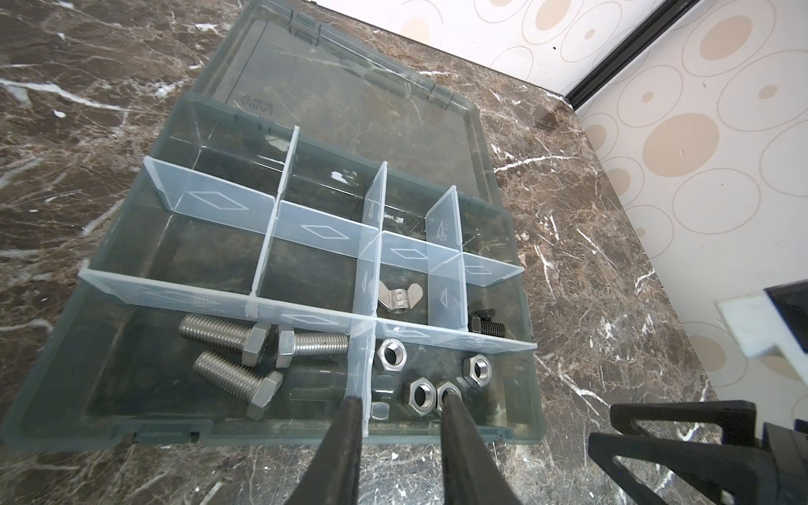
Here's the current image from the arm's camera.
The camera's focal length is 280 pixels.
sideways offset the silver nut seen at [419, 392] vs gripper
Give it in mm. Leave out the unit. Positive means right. 17
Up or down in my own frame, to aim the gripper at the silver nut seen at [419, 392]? down
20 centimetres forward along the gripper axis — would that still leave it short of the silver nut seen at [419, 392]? no
